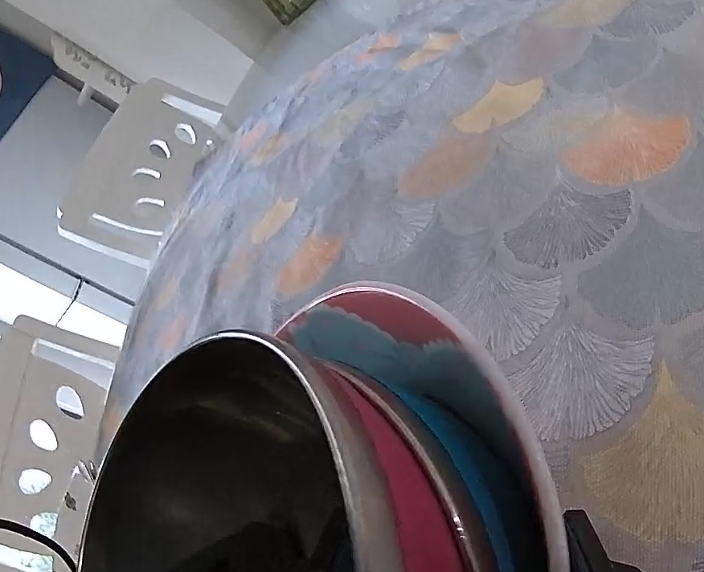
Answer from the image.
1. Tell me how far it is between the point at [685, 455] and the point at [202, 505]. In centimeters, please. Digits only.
14.0
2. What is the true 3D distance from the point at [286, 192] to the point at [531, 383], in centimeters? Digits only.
27.9
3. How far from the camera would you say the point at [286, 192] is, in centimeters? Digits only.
38.9
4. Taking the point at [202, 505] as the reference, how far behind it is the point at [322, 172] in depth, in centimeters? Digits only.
23.0
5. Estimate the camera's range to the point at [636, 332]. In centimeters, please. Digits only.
13.9
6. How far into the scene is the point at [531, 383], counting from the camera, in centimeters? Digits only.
15.8
